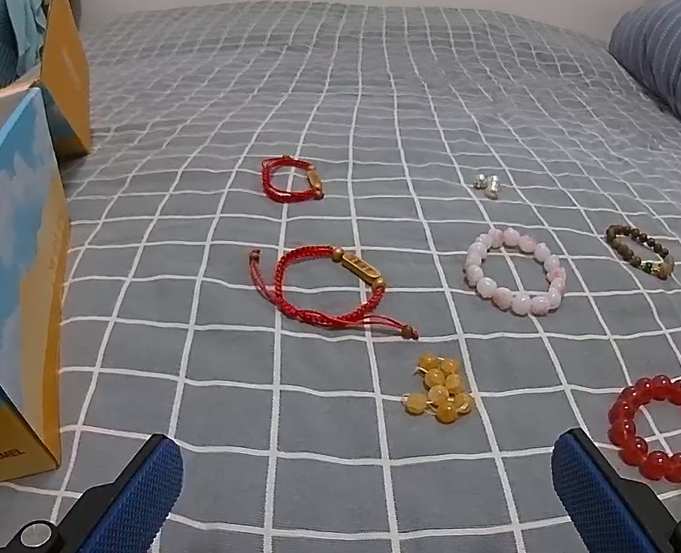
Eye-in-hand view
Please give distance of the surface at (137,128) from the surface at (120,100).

About 0.181 m.

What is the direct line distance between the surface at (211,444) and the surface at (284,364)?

About 0.056 m.

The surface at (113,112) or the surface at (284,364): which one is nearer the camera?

The surface at (284,364).

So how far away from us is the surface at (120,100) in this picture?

About 0.626 m.

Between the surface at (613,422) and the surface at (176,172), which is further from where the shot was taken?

The surface at (176,172).

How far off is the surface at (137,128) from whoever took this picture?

About 0.506 m.

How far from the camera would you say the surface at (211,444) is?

About 0.187 m.

